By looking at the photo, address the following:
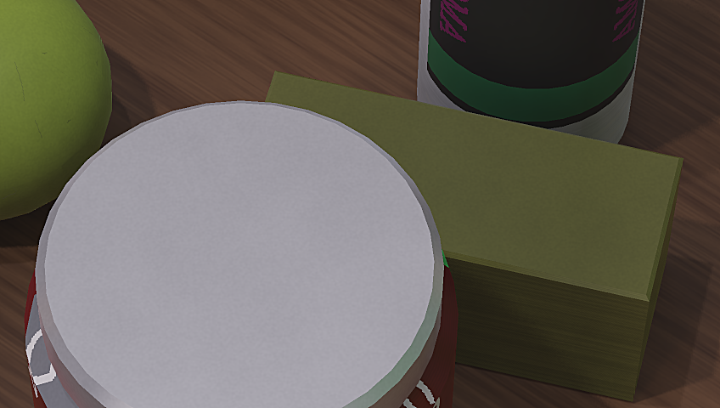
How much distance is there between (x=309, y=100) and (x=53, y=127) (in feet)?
0.196

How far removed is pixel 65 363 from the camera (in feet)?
2.059

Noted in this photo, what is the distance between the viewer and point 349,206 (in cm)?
64.6

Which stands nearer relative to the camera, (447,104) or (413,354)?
(413,354)

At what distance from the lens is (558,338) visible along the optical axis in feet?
2.462

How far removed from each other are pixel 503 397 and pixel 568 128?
0.066m

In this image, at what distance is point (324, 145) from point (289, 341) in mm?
46

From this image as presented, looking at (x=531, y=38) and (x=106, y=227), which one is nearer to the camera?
(x=106, y=227)

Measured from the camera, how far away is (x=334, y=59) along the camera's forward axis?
2.690 ft

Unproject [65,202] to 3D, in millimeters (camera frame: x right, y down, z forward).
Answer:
(-59, 0, 646)

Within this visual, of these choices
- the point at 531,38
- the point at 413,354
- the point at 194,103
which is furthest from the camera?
the point at 194,103

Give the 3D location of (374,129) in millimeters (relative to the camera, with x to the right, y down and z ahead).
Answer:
(3, -17, 751)

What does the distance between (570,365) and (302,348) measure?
0.144 meters

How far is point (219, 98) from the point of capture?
81.3 cm

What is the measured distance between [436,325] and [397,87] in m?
0.184

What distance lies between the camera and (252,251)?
0.640 m

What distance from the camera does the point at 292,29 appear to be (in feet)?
2.706

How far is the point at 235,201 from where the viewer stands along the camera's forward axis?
646mm

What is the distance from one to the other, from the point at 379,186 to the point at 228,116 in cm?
3.5

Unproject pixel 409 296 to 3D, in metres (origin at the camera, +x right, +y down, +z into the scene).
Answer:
(0.010, 0.018, 0.635)

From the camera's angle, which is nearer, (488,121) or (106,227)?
(106,227)

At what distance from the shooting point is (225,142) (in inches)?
25.76

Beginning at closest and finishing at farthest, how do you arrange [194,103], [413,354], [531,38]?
1. [413,354]
2. [531,38]
3. [194,103]
